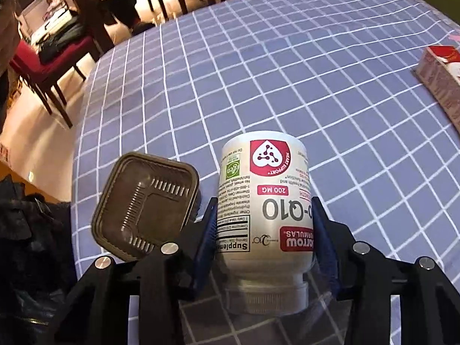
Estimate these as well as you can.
Query: Looking at the picture, what's the actual width of the plastic bottle?
Result: Around 4.1 cm across.
